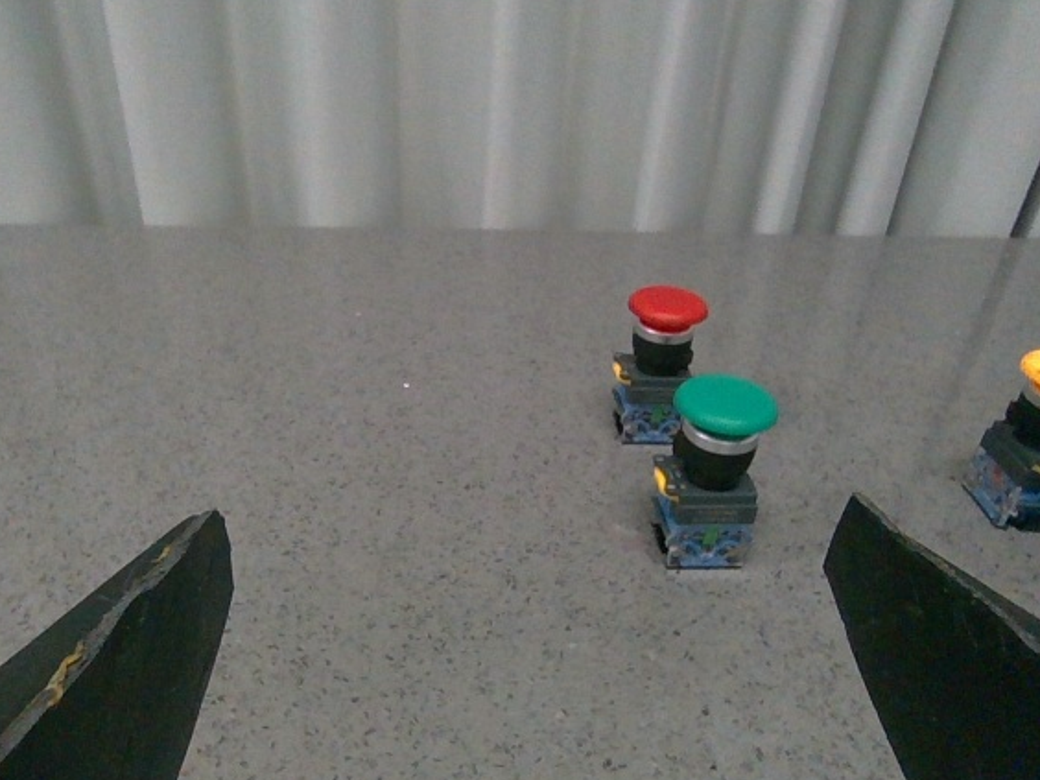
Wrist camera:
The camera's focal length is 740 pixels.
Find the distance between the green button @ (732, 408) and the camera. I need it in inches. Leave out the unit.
10.9

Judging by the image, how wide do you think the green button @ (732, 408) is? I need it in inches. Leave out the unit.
1.5

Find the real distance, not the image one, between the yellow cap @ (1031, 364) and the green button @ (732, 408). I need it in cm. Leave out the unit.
15.2

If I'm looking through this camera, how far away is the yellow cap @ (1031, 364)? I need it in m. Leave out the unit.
0.316

